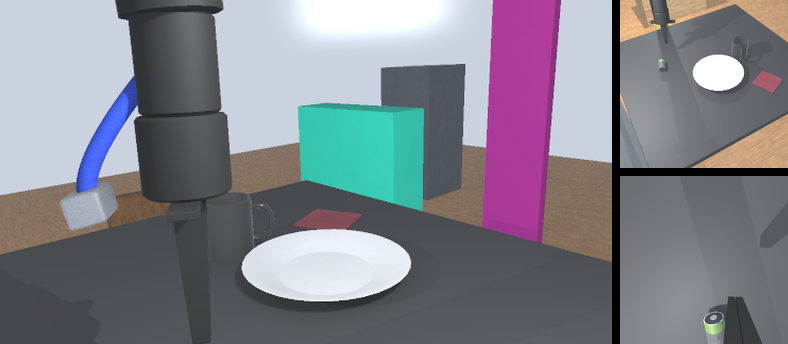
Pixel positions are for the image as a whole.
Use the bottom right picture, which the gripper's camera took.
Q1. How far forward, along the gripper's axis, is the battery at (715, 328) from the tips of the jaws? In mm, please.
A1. That'd be 50mm.

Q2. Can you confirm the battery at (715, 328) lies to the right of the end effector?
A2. No

